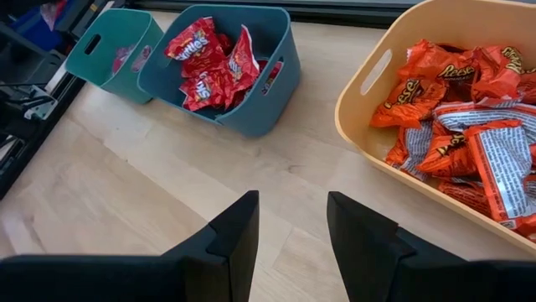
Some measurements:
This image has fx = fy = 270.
Give the vector from the gripper fingertips to the orange-wrapped candy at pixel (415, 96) in cm, in the camera frame with x right, y down, z forward.
=> [11.9, -6.8, 13.0]
